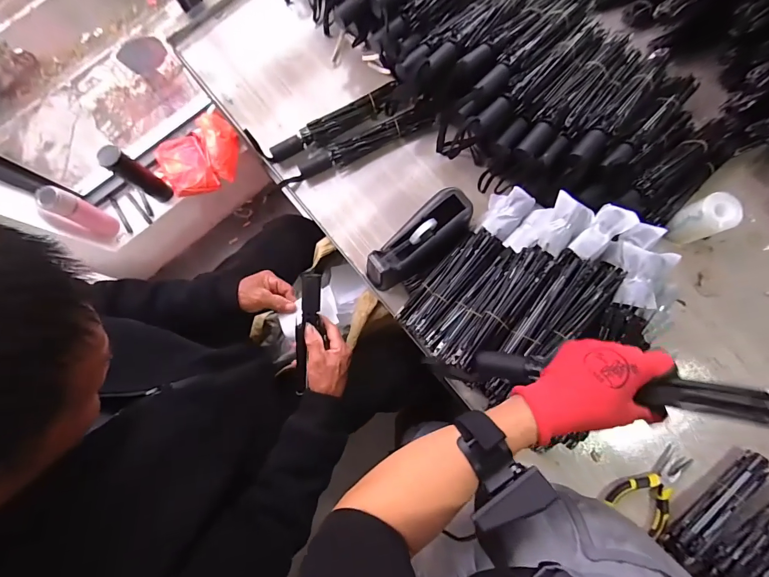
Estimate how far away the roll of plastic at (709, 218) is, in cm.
61.3
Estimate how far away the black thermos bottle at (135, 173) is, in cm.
104.4
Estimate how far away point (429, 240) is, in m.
0.565
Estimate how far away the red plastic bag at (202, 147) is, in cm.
110.7
